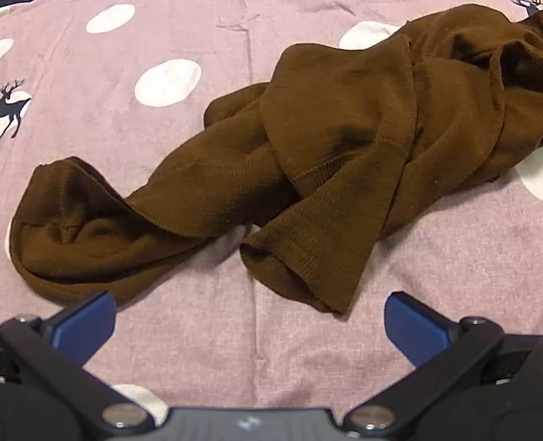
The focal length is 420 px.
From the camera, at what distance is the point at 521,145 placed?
22.5cm

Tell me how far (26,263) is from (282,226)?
0.172 m

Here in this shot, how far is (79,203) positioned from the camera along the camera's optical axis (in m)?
0.263

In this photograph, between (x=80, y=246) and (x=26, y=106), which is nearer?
(x=80, y=246)

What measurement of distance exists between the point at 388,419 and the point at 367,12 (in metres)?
0.386

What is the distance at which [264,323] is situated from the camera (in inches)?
8.69

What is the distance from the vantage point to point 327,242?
0.223m

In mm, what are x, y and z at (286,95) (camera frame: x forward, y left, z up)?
(261, -10, 79)

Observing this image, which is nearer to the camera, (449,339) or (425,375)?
(425,375)

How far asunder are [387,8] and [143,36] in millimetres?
253

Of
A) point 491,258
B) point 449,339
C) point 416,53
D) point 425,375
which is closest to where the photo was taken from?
point 425,375

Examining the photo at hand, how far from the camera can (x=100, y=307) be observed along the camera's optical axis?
4.78 inches

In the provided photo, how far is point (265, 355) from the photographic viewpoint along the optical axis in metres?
0.211

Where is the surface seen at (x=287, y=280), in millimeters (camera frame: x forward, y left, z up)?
(227, -9, -32)

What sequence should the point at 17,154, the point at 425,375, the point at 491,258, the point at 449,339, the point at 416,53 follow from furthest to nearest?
the point at 17,154
the point at 416,53
the point at 491,258
the point at 449,339
the point at 425,375

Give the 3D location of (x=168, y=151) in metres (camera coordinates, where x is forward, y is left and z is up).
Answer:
(0.310, 0.078, 0.052)

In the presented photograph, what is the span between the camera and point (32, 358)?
7.4 centimetres

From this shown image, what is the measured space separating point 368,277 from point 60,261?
18.5 centimetres

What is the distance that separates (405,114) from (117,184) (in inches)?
8.10

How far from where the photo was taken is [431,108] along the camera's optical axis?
0.785ft

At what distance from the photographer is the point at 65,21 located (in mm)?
463

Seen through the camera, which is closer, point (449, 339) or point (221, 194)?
point (449, 339)
